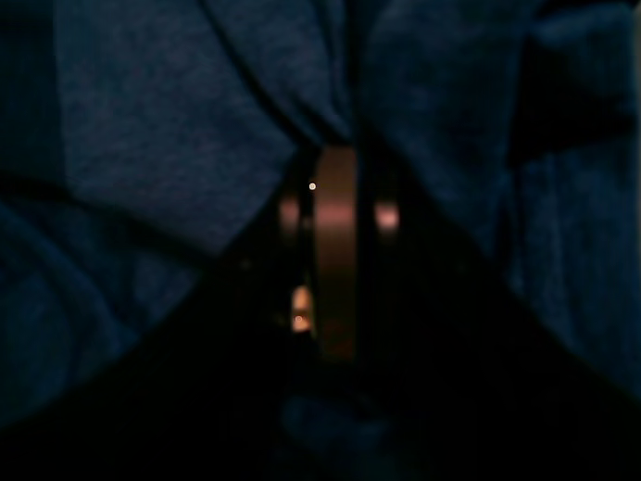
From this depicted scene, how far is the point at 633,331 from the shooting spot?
0.362 ft

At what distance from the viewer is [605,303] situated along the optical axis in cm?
10.8

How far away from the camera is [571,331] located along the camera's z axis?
4.26 inches

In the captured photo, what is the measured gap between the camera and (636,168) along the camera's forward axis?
0.356 feet

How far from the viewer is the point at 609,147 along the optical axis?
107 millimetres

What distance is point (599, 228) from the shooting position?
106 millimetres

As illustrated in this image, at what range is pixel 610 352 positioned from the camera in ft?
0.358

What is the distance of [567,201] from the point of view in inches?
4.20
